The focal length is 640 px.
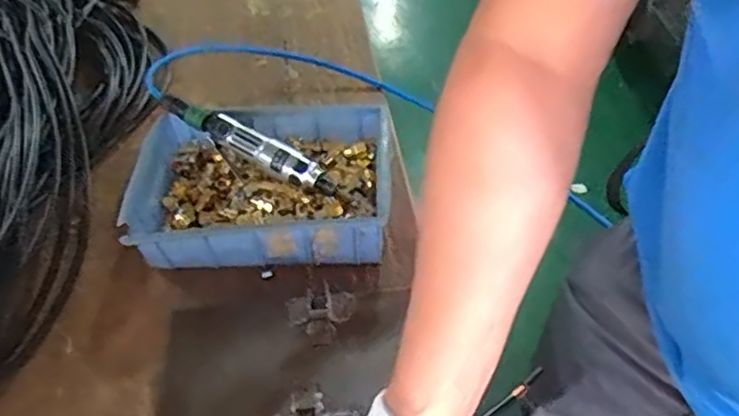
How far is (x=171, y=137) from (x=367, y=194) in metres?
0.27

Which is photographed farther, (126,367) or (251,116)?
(251,116)

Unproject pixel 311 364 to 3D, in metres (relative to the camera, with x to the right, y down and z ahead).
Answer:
(-0.060, 0.159, 0.641)

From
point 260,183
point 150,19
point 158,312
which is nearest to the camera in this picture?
point 158,312

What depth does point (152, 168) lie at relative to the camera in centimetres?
79.0

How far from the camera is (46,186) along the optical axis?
2.621 feet

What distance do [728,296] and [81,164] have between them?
775 mm

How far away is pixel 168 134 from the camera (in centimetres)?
81.3

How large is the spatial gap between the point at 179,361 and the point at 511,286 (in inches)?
15.87

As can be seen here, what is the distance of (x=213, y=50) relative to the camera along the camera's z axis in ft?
3.17

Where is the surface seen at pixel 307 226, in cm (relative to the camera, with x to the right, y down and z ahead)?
(-6.7, 2.1, 68.9)

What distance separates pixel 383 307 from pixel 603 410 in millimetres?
242

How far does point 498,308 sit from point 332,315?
1.042ft

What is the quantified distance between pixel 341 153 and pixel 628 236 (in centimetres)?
35.3

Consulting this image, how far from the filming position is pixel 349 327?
2.207 ft

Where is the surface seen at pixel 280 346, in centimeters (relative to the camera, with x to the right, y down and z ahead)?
(-9.2, 14.4, 65.5)

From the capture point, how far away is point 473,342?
1.246 feet

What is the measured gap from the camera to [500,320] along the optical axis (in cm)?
39.3

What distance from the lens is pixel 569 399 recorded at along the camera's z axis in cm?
66.6

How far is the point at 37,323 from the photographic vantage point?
27.34 inches

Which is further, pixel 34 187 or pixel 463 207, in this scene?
pixel 34 187

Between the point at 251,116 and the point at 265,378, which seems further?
the point at 251,116

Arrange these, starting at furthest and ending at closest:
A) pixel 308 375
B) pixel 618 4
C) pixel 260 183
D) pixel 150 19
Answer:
1. pixel 150 19
2. pixel 260 183
3. pixel 308 375
4. pixel 618 4
